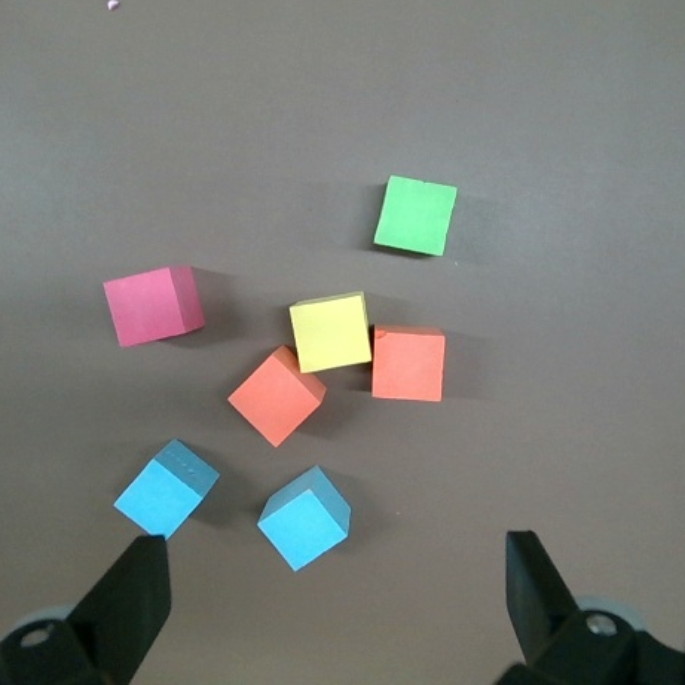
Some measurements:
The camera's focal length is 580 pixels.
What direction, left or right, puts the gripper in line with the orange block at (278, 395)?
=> Left.
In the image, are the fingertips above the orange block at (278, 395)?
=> No.
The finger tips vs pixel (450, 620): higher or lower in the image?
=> Higher.
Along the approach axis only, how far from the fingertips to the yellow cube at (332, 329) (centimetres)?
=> 34.2 cm.
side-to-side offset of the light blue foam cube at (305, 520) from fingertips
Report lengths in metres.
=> Left: 0.051 m.
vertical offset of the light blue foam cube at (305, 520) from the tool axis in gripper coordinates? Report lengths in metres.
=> Down: 0.156 m.
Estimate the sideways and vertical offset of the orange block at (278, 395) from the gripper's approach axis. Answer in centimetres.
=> Left: 7.3 cm, then down: 3.8 cm.
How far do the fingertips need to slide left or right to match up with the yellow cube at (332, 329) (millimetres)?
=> Left: 24 mm.
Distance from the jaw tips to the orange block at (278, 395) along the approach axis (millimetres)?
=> 346 mm.
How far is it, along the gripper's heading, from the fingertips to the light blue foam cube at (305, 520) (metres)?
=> 0.348 m.
